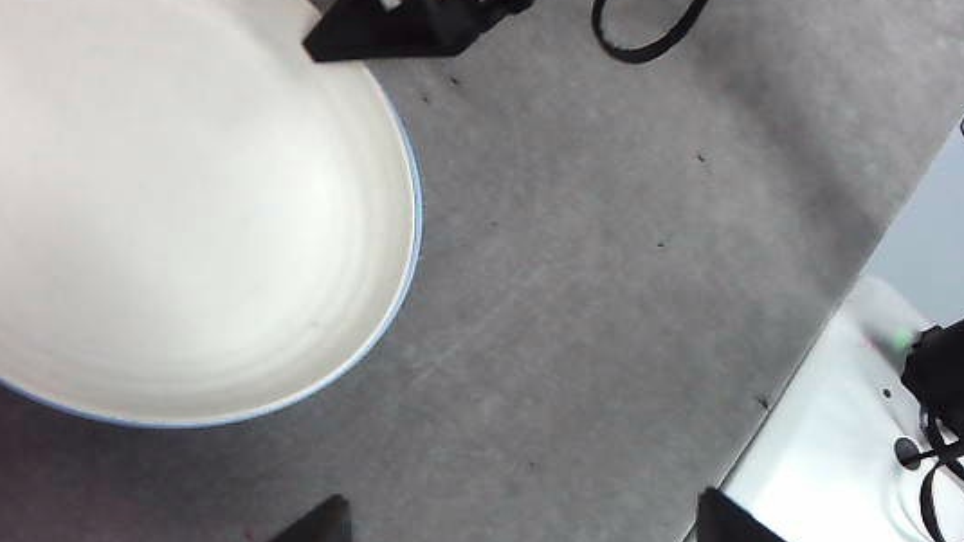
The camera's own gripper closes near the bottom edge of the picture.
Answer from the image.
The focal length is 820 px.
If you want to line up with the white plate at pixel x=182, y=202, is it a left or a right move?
left
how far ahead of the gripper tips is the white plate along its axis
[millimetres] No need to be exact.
209 mm
